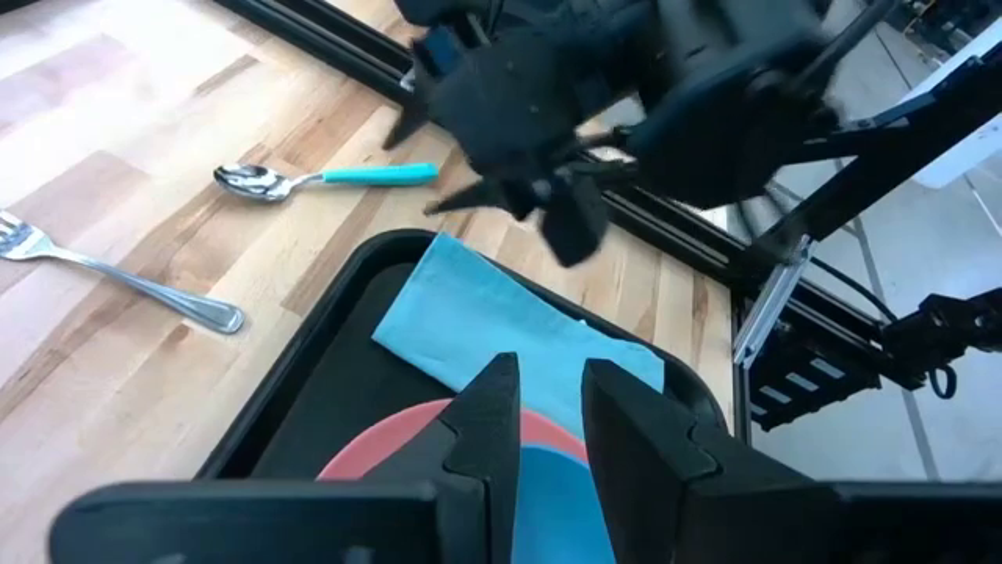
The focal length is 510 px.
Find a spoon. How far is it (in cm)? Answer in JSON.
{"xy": [252, 180], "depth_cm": 39.4}
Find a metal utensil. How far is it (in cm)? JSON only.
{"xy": [25, 243], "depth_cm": 31.7}
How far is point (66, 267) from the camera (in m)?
0.321
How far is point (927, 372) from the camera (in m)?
0.598
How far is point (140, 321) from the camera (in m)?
0.321
